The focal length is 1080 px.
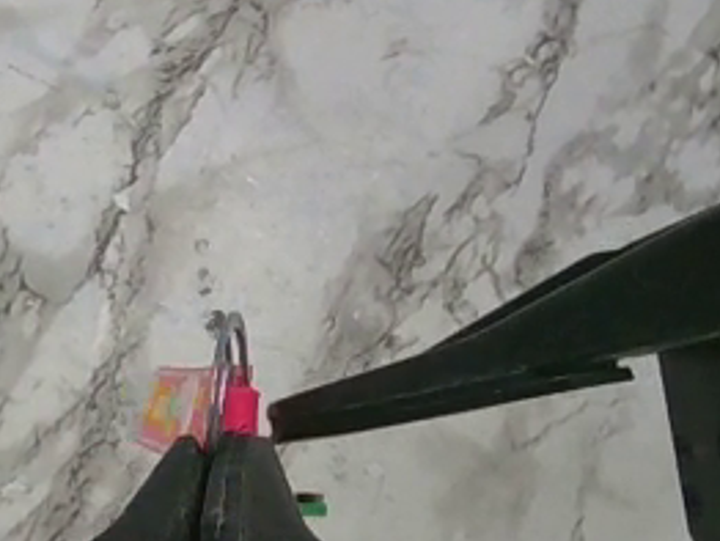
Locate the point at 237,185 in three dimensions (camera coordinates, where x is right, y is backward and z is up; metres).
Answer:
(-0.051, -0.447, 0.035)

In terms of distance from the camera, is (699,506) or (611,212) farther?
(611,212)

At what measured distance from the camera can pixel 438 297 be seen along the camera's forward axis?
0.455 metres

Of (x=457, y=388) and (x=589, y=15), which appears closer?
(x=457, y=388)

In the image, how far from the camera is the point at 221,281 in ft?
1.430

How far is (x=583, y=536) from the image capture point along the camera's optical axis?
1.456 ft

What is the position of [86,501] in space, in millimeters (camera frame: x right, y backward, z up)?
(-105, -404, -89)

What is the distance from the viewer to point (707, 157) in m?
0.498

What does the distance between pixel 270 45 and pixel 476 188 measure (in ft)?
0.352

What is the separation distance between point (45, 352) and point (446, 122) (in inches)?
7.73

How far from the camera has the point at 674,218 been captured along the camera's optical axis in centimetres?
48.7

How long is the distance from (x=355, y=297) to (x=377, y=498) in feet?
0.269

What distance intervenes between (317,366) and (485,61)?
0.157 metres

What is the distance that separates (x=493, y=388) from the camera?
0.170 m

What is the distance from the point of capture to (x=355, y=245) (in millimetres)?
452

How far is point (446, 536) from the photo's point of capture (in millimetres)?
431

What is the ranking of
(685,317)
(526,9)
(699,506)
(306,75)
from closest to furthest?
(685,317)
(699,506)
(306,75)
(526,9)

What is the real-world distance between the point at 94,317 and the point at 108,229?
37mm

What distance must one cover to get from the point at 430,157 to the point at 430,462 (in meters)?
0.130

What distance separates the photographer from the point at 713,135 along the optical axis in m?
0.502

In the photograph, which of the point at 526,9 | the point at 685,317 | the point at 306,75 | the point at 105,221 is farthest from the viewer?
the point at 526,9

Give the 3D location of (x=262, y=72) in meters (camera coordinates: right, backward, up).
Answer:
(-0.042, -0.462, 0.084)

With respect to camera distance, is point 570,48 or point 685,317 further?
point 570,48
